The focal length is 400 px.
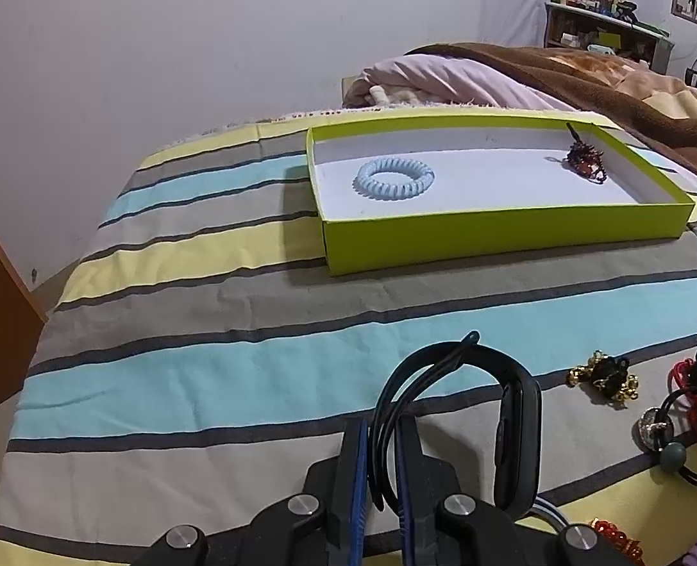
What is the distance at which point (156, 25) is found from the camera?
84.8 cm

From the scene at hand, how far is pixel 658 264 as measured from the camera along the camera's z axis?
209 millimetres

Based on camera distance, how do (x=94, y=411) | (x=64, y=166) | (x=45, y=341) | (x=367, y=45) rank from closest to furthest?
(x=94, y=411) < (x=45, y=341) < (x=64, y=166) < (x=367, y=45)

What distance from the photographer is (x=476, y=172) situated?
29.4 centimetres

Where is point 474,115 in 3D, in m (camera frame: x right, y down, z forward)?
(0.107, -0.150, 0.312)

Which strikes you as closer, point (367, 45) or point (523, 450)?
point (523, 450)

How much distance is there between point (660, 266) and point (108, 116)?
1244mm

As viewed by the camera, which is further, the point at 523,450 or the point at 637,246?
the point at 637,246

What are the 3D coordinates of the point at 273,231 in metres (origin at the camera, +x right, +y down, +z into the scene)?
(-0.049, -0.034, 0.252)

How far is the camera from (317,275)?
217 millimetres

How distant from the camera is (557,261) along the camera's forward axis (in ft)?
0.699

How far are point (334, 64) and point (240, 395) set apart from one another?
1.396 meters

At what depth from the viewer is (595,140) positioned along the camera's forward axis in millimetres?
317

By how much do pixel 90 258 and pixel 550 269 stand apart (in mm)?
318

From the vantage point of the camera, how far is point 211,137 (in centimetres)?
40.0

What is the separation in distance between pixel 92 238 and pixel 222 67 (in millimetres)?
1015

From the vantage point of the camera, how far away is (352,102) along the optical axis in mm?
736

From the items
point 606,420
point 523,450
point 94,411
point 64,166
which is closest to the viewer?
point 523,450

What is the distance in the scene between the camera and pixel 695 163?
1.500 ft

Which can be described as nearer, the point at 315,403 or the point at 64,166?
the point at 315,403

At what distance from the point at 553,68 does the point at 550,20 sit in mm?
1855

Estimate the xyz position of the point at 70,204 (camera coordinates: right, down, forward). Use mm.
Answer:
(-840, -260, 960)

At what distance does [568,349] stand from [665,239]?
0.164 m
